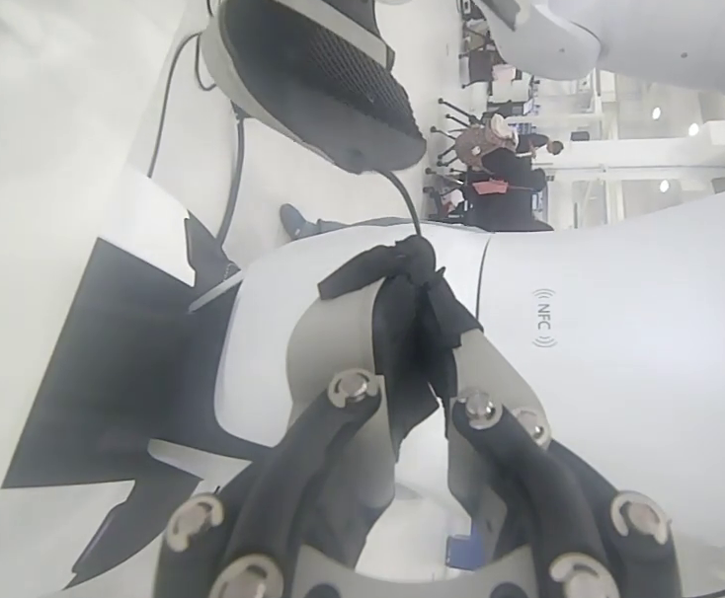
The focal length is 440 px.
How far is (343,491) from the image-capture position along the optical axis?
8.0 cm

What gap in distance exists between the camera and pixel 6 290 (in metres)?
0.24

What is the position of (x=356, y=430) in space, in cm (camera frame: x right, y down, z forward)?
(0.0, 2.4, 8.1)

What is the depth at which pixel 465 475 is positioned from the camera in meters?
0.09

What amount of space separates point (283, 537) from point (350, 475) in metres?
0.02

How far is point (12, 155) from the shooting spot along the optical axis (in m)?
0.24

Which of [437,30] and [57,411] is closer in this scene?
[57,411]

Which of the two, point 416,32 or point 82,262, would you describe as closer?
point 82,262

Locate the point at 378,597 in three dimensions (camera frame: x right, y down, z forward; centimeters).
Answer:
(0.3, 4.1, 6.1)

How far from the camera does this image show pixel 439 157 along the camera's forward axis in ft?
13.88

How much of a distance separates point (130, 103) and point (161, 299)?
455 mm

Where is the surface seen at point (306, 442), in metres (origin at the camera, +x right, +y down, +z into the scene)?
(-0.009, 0.025, 0.080)

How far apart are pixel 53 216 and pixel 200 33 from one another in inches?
51.75

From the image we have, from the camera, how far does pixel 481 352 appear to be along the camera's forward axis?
0.335 feet

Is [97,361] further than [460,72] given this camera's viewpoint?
No

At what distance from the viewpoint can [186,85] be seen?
130.4cm

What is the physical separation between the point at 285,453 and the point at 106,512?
754mm

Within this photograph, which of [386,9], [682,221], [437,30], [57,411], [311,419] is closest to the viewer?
[311,419]

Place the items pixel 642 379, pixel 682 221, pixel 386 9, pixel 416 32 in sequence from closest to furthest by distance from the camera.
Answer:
pixel 642 379
pixel 682 221
pixel 386 9
pixel 416 32

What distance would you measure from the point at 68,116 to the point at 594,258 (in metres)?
0.31

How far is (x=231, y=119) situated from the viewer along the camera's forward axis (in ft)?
4.86

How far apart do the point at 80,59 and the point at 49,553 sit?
616 mm

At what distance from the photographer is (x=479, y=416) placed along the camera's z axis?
0.09 meters
